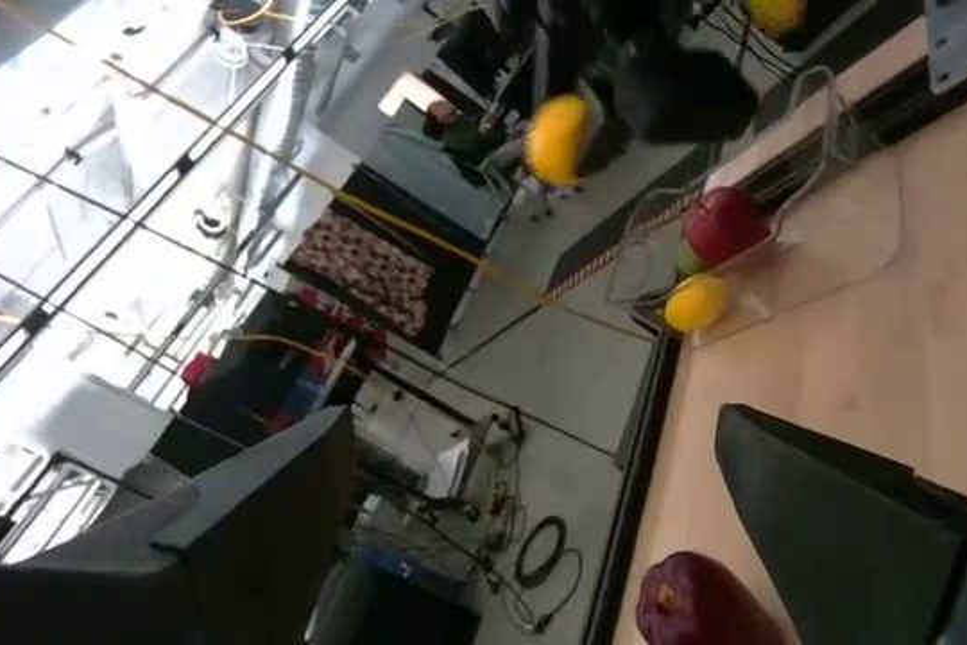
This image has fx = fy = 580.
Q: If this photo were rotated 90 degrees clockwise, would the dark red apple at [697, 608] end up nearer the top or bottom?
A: bottom
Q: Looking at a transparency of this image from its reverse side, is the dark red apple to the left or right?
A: left
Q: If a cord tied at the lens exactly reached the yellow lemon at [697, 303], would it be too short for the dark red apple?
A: no
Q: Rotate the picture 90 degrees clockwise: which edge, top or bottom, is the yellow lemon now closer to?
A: bottom
